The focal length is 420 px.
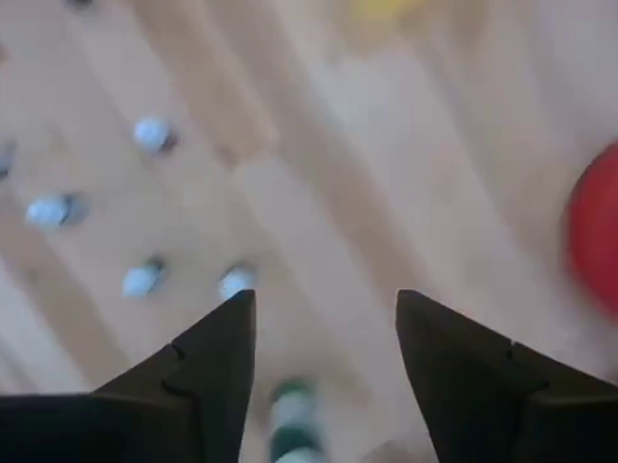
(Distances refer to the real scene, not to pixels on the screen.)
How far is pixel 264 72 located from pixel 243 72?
0.014 meters

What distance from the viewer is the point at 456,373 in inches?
3.01

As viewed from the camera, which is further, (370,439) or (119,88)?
(370,439)

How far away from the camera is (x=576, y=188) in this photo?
304mm

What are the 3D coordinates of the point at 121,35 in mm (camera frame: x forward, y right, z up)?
(278, -128, 134)

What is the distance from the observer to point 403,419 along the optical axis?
1.042 ft

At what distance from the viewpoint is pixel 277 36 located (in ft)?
0.930

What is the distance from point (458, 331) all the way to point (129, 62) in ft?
0.936

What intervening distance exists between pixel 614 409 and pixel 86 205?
1.023 ft

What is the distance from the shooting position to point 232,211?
11.61 inches

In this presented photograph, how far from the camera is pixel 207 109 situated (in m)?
0.286

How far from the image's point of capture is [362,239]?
302mm

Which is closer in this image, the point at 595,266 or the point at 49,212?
the point at 49,212

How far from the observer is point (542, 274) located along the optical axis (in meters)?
0.311

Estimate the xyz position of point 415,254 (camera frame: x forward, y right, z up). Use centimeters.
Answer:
(30.4, 7.6, -1.6)

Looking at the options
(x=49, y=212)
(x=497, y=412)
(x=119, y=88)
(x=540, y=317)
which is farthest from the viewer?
(x=540, y=317)

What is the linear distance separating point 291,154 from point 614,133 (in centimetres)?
22.8

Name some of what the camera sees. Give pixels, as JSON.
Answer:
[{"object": "small green-and-white dropper bottle", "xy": [289, 422]}]
